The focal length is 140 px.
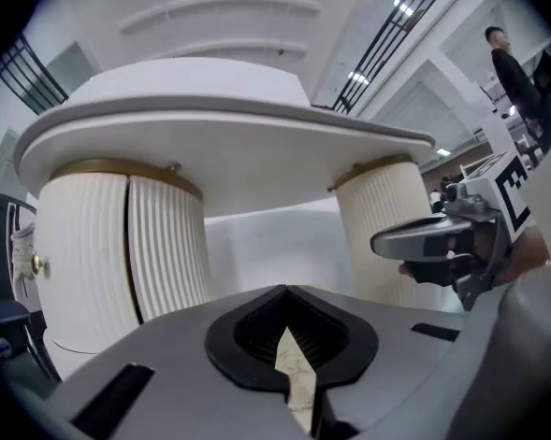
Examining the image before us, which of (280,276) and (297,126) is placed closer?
(297,126)

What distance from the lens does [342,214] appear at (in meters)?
0.404

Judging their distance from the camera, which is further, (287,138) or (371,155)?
(371,155)

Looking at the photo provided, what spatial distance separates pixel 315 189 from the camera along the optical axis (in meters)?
0.424

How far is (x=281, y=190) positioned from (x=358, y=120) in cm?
25.3

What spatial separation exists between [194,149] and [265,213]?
0.536 meters

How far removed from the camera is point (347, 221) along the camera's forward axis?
15.31 inches

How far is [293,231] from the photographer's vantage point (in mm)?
711

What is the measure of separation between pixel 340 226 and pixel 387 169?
0.503m

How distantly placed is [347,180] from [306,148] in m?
0.206

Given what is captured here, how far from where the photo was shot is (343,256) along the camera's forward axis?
2.367 ft

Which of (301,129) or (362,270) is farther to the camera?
(362,270)

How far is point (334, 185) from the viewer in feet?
1.364

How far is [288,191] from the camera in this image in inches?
16.19

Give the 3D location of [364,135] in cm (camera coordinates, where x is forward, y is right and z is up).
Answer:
(19.9, 15.5, 14.8)

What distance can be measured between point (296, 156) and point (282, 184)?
0.380 ft

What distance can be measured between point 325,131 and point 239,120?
124 millimetres

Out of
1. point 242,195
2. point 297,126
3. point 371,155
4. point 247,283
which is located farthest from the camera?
point 247,283

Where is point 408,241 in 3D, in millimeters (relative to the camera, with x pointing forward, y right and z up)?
(88, 108, -18)

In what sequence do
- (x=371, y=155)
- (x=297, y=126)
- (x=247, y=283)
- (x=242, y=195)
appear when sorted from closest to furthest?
(x=297, y=126) → (x=371, y=155) → (x=242, y=195) → (x=247, y=283)

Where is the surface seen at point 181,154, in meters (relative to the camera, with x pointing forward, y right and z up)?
(0.180, -0.143, 0.097)

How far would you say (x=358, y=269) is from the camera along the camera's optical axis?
1.211 ft

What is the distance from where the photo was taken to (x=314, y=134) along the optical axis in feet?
0.614
